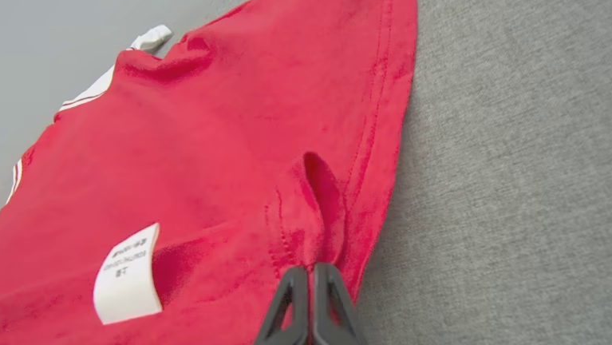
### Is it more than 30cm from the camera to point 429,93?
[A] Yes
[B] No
[B]

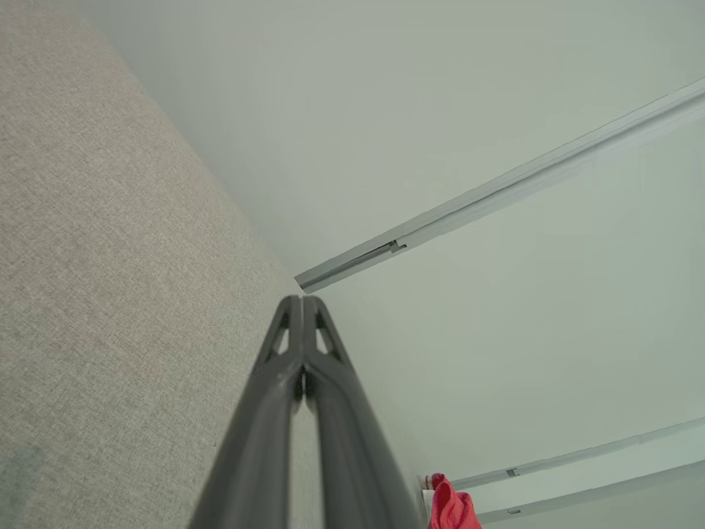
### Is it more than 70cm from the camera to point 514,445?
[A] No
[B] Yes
[B]

